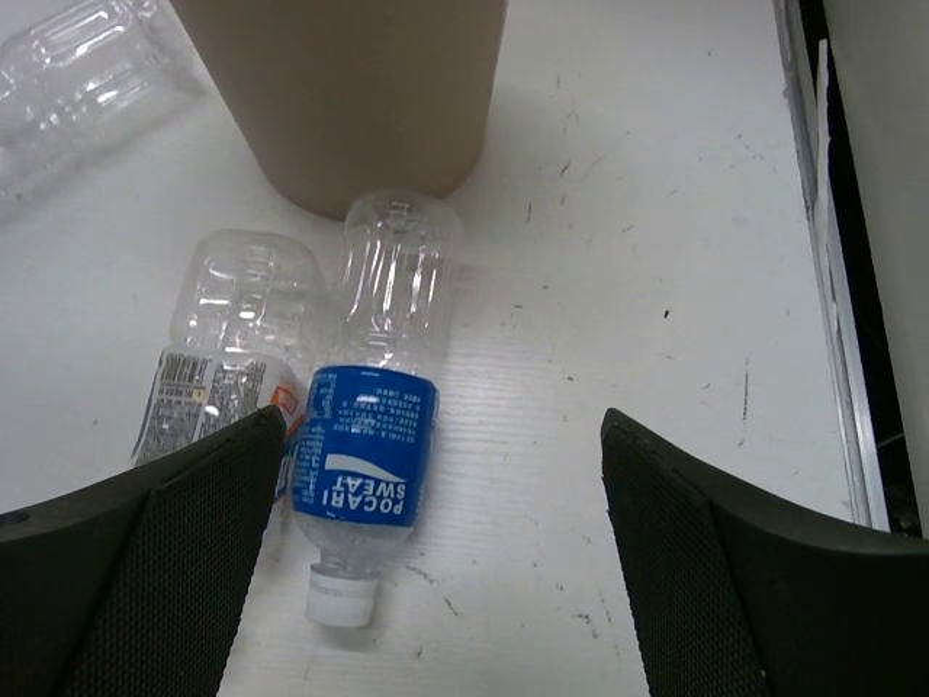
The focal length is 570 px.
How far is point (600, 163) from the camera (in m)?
0.388
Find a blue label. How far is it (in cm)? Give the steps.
Location: (366, 436)
Opposite edges: (351, 520), (375, 370)
Size in pixels = √((375 − 351)² + (520 − 370)²) = 152 px
True size ≈ 6.7 cm
Depth = focal length × true size / size in pixels = 570 × 6.7 / 152 = 25.1 cm
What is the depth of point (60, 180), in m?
0.369
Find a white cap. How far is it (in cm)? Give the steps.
Location: (337, 601)
Opposite edges: (309, 596), (372, 605)
Size in pixels = √((372 − 309)² + (605 − 596)²) = 64 px
True size ≈ 2.9 cm
Depth = focal length × true size / size in pixels = 570 × 2.9 / 64 = 25.8 cm
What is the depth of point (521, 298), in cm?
34.8
